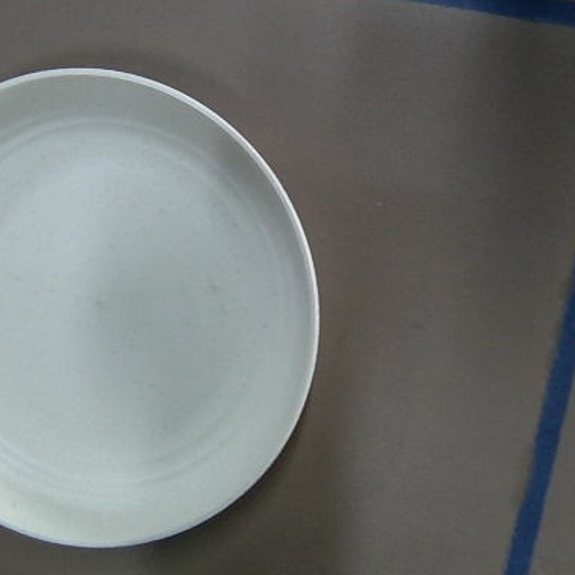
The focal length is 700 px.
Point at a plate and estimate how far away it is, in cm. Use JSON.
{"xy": [88, 288], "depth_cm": 31.5}
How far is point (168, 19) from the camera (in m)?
0.308
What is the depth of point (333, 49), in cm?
29.8
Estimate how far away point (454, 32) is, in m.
0.291
